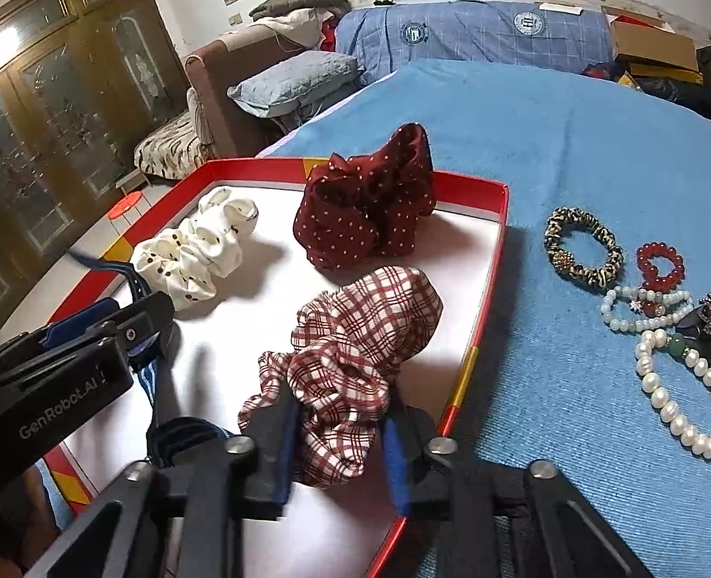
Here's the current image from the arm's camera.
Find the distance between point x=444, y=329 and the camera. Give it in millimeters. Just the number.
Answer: 150
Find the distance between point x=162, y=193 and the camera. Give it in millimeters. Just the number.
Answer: 2350
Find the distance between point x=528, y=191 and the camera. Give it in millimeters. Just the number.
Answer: 211
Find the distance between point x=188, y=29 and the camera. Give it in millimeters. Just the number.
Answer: 2276
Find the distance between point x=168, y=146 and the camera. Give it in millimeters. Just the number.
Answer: 1962
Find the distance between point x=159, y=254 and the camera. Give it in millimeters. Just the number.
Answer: 186
